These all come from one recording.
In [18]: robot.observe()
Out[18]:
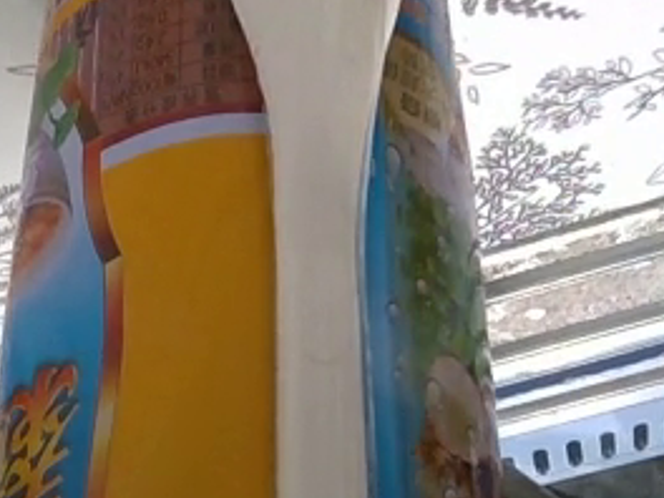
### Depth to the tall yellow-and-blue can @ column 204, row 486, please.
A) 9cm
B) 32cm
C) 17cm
A) 9cm

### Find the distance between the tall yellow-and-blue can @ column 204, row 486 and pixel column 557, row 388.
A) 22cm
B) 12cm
A) 22cm

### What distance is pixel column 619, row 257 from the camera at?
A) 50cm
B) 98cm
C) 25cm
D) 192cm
C) 25cm

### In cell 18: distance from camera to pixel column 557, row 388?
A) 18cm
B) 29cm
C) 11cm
B) 29cm

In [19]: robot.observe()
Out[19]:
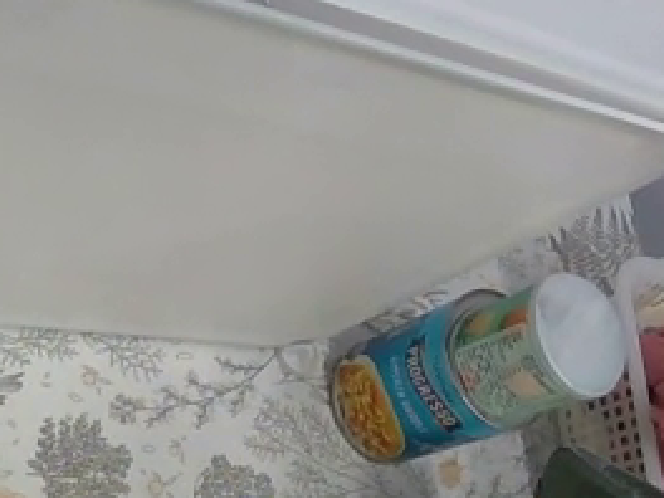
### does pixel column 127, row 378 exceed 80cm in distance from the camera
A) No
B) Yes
A) No

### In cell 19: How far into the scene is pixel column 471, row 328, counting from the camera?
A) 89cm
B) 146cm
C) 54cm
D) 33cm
C) 54cm

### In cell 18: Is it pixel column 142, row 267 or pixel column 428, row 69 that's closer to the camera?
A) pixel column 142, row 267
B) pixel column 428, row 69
A) pixel column 142, row 267

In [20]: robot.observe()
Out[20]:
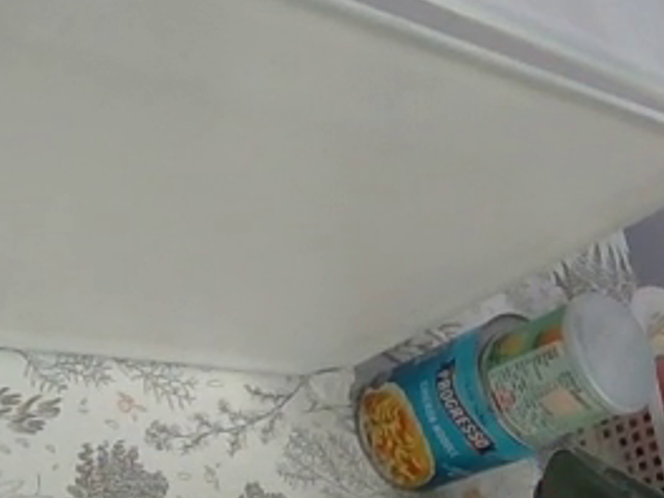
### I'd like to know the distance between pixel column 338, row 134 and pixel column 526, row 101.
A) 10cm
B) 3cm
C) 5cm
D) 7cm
D) 7cm

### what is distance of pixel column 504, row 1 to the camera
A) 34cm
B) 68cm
A) 34cm

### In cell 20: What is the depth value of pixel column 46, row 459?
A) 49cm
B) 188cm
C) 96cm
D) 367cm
A) 49cm

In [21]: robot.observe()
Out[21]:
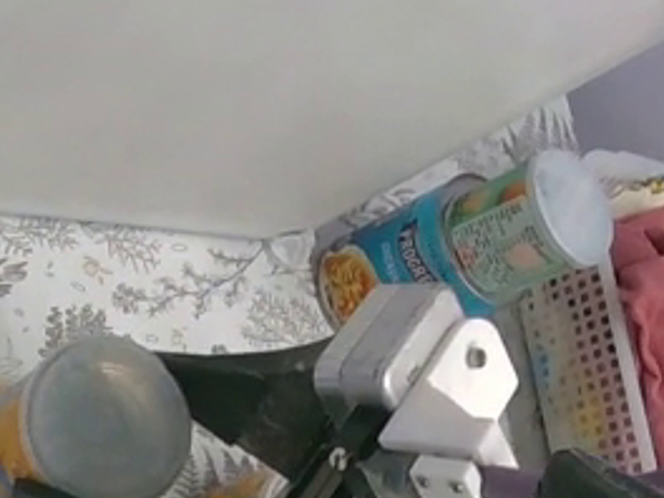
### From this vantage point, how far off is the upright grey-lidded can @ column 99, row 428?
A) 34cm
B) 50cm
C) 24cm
A) 34cm

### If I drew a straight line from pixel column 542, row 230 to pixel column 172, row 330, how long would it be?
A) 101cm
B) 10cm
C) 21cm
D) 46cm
C) 21cm

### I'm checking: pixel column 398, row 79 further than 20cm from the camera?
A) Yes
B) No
A) Yes

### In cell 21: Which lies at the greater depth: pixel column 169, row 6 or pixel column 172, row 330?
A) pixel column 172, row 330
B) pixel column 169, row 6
A) pixel column 172, row 330

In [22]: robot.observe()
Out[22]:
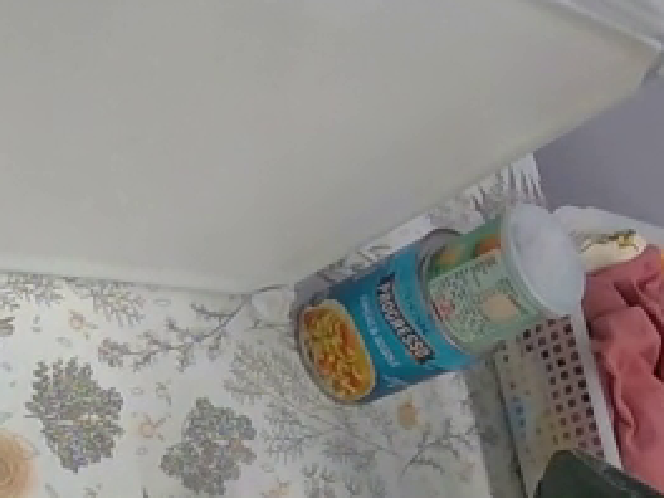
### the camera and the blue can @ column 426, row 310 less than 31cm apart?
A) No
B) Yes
A) No

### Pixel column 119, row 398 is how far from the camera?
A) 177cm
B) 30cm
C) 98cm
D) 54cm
D) 54cm

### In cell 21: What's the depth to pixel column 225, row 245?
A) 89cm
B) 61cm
B) 61cm

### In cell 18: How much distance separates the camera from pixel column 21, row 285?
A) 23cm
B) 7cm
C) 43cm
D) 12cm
D) 12cm

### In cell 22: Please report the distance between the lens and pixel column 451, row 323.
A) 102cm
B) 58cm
B) 58cm

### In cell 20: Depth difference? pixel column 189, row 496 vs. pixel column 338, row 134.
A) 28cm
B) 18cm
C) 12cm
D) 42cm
B) 18cm

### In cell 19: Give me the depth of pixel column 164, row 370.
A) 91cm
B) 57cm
B) 57cm

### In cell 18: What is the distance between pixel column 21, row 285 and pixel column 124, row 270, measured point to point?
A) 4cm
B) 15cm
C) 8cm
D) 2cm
D) 2cm

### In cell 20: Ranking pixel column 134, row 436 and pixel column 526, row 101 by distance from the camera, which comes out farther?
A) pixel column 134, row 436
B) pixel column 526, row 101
A) pixel column 134, row 436

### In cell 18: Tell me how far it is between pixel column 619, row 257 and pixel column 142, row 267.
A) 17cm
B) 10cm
A) 17cm

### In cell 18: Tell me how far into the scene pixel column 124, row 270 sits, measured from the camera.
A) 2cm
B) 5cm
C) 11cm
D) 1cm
C) 11cm

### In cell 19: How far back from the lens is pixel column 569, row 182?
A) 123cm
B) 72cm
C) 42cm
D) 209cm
C) 42cm

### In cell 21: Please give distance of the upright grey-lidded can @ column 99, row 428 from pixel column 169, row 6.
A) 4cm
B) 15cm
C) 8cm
B) 15cm

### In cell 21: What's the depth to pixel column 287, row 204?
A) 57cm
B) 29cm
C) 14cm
A) 57cm

